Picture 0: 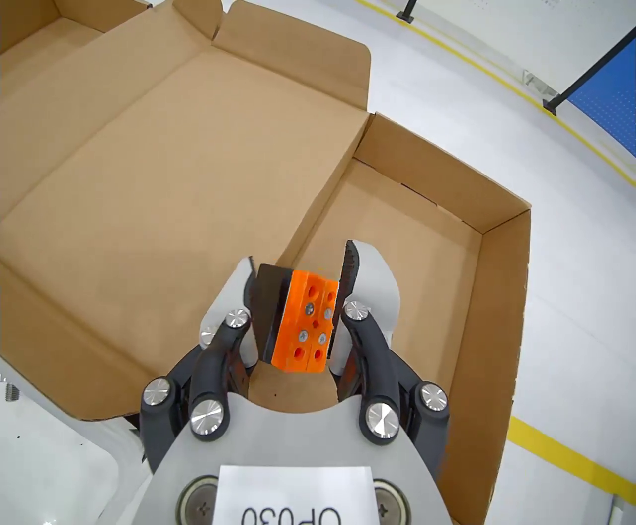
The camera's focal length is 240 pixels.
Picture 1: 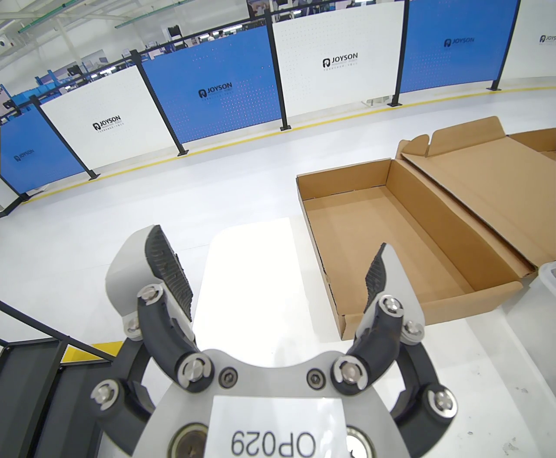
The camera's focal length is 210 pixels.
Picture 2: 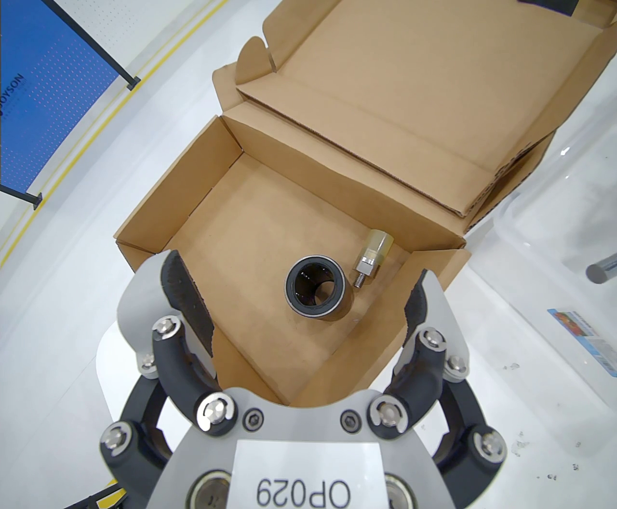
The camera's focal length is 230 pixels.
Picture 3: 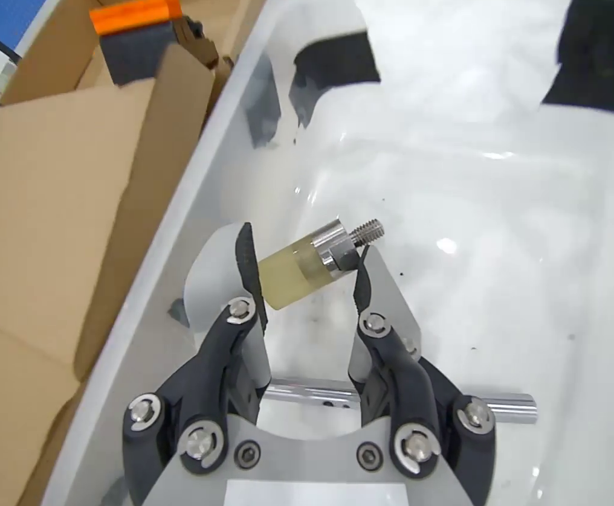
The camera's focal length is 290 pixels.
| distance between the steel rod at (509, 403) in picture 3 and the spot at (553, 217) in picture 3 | 4.2 in. |
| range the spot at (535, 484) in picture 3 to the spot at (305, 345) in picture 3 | 5.3 in. |
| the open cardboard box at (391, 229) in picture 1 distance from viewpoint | 14.7 in. |
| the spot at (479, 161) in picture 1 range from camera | 15.3 in. |
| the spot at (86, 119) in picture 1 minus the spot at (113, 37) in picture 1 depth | -14.0 in. |
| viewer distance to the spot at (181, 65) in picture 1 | 79.7 in. |
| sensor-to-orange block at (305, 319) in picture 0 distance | 5.4 in. |
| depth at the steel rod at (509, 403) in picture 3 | 5.6 in. |
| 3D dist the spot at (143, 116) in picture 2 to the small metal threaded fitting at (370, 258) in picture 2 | 83.5 in. |
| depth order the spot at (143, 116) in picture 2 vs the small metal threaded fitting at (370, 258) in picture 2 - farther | The spot at (143, 116) in picture 2. |
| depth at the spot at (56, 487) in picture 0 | 6.3 in. |
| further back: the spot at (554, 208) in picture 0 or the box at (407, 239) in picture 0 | The spot at (554, 208) in picture 0. |
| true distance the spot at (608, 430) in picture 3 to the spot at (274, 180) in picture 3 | 8.8 in. |
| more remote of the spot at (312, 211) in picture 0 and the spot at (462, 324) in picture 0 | The spot at (462, 324) in picture 0. |
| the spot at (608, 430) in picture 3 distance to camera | 5.1 in. |
